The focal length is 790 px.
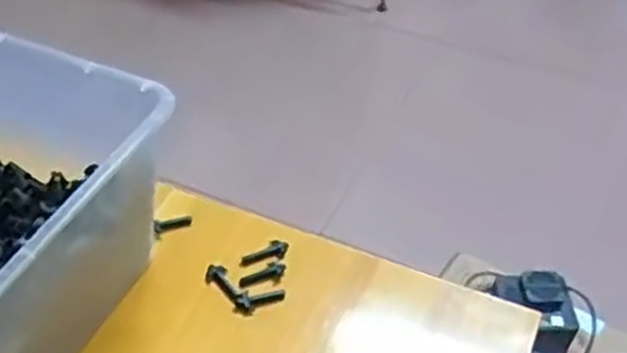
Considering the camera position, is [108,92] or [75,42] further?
[75,42]

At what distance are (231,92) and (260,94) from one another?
0.236ft

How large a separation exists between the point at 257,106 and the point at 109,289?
1.482 metres

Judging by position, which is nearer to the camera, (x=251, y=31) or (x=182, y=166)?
(x=251, y=31)

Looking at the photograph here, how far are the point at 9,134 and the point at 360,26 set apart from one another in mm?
1262

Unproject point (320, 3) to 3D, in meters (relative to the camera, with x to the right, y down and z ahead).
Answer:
(0.016, -0.381, 1.751)

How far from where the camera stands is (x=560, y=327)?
0.811 metres

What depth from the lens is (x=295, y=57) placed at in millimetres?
1891

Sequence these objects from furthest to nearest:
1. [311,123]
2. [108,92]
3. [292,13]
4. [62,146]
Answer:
1. [311,123]
2. [292,13]
3. [62,146]
4. [108,92]

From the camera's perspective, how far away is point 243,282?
1.872 feet

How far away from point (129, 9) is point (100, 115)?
4.457 feet

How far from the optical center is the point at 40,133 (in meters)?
0.583

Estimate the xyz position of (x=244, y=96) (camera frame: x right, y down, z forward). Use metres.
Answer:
(-0.174, -0.200, 1.980)

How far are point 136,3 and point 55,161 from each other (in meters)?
1.295

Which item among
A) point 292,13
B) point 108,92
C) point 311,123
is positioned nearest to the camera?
point 108,92

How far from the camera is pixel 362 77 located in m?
1.962

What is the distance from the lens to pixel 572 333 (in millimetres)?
818

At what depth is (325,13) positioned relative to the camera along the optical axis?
176.8cm

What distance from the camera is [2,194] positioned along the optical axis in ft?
1.911

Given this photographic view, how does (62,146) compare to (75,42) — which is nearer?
(62,146)

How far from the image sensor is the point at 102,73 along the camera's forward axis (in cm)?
51.9

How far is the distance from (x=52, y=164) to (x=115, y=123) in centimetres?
9.3

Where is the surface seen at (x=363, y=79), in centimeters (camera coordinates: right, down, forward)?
(12.4, -24.1, 197.3)
